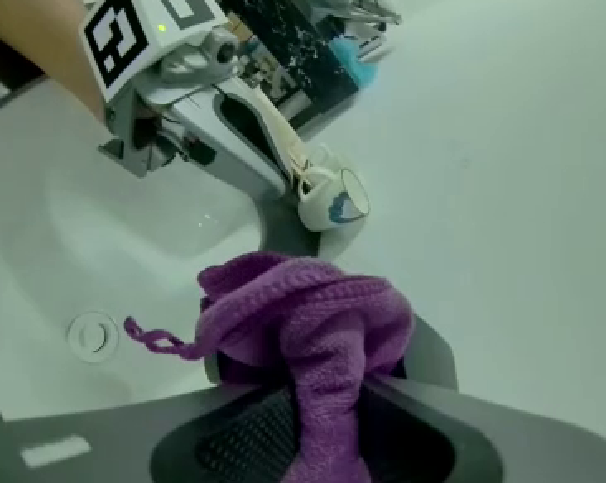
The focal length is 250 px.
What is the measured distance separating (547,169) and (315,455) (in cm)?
34.2

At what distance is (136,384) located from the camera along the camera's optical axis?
0.795 ft

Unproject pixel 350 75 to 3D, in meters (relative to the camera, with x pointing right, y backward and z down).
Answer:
(0.130, -0.657, -0.497)

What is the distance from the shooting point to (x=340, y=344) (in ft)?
0.266

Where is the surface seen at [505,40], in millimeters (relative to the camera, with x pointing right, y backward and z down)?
(484, -400, -510)

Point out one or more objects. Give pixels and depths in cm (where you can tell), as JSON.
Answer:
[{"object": "drain", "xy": [91, 333]}, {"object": "cloth", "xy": [303, 339], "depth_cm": 8.1}]

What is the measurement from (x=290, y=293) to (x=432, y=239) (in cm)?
24.1

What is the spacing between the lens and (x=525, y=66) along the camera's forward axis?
12.16 inches

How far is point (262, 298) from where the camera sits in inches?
3.17

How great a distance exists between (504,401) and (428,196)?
25.4cm

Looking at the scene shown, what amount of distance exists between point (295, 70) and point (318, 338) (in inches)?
31.17

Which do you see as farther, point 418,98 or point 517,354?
point 418,98

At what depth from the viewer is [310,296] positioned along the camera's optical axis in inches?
3.15

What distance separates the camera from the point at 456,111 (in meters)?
0.371

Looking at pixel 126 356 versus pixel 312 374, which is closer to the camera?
pixel 312 374

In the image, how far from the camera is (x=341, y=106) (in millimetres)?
790

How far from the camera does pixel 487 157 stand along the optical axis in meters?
0.272

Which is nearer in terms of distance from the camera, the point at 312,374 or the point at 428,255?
the point at 312,374
